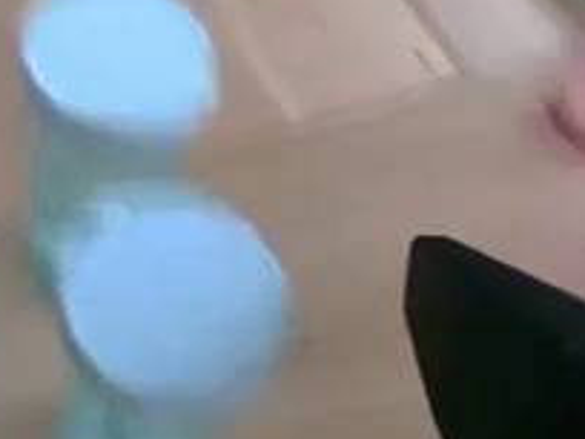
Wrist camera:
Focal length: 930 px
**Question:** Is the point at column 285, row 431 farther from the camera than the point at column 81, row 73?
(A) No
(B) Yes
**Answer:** (B) Yes

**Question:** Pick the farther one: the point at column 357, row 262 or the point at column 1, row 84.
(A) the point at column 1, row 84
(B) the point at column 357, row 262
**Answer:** (A) the point at column 1, row 84

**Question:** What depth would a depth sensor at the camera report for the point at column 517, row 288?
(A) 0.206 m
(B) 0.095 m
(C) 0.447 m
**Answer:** (B) 0.095 m

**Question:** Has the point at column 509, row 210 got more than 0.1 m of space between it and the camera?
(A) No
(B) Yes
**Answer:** (B) Yes

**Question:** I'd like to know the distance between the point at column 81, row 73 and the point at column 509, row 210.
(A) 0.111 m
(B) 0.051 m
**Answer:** (A) 0.111 m

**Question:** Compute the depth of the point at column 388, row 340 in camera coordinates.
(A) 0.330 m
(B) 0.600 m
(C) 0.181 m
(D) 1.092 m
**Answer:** (C) 0.181 m

